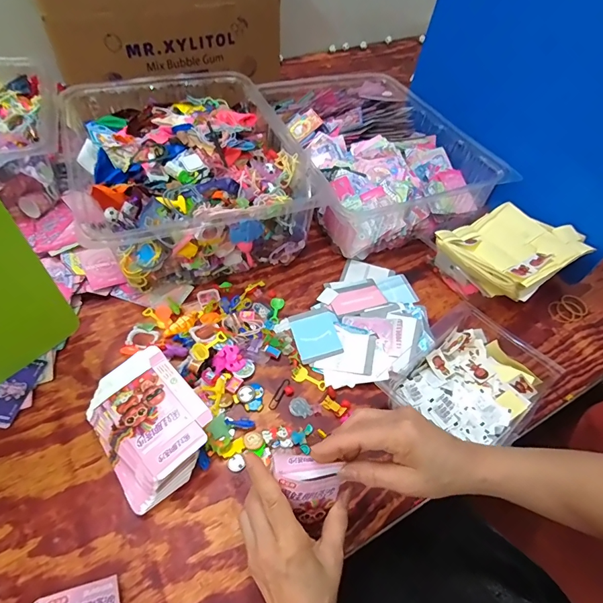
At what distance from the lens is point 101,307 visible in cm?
60.0

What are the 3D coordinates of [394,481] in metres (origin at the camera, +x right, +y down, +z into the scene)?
(0.080, 0.154, 0.329)

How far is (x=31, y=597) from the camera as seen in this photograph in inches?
14.94

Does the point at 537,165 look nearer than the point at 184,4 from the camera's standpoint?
Yes

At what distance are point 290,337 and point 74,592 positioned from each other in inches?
14.26

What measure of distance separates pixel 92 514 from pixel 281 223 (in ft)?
1.452

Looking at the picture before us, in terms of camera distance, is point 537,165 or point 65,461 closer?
point 65,461

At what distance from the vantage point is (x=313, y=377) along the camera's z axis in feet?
1.779

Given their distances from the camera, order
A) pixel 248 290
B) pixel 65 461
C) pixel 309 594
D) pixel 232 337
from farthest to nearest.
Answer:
pixel 248 290 → pixel 232 337 → pixel 65 461 → pixel 309 594

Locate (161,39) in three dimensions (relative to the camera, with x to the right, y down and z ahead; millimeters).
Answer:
(-294, -549, 847)

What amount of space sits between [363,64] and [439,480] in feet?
4.300

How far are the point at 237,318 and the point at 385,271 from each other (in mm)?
273

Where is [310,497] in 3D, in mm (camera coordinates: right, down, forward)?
(8, 177, 347)

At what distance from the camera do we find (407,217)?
679 millimetres

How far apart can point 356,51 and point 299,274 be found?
43.55 inches

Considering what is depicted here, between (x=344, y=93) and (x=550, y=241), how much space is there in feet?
1.764

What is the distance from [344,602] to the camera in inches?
14.98

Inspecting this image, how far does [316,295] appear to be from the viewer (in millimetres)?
640

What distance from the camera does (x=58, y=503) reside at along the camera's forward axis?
43.2 centimetres

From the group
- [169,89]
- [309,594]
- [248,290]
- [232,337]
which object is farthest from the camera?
[169,89]

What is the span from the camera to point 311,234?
736 mm

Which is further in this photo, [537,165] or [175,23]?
[175,23]

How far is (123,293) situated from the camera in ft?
2.031
